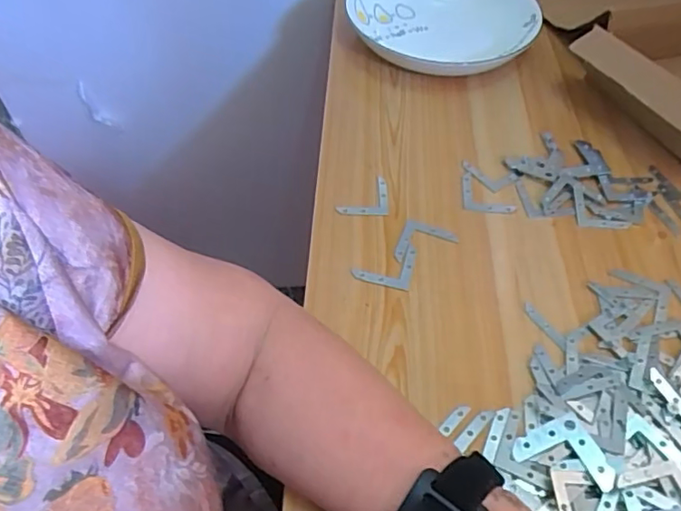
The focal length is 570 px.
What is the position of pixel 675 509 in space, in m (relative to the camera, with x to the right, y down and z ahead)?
(0.181, 0.137, 0.306)

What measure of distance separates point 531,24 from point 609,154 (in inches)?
7.90

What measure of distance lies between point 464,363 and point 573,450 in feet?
0.269

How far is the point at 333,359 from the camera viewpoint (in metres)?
0.300

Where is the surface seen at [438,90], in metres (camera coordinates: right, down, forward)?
(0.098, -0.164, 0.562)

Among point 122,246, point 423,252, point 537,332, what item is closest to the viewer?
point 122,246

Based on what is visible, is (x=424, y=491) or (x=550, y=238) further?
(x=550, y=238)

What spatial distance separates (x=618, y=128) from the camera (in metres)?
0.526

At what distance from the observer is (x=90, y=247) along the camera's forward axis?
224 mm

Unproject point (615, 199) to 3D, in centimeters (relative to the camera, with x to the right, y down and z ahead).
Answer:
(23.3, -4.7, 47.9)

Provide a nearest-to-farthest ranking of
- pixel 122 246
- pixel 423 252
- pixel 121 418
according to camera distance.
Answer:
pixel 121 418 → pixel 122 246 → pixel 423 252

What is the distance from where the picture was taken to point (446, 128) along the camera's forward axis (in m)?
0.533

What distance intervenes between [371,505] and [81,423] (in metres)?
0.141

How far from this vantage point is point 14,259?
181 millimetres

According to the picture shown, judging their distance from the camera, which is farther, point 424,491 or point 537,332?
point 537,332

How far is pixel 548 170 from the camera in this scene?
1.606 feet

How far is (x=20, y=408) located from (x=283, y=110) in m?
0.393

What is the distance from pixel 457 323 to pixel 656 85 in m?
0.302

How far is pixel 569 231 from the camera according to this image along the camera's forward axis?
45.2cm

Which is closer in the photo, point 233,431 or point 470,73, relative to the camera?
point 233,431

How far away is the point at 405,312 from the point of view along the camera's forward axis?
0.398 m

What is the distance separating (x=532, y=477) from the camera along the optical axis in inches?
12.79

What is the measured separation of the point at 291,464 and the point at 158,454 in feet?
0.325
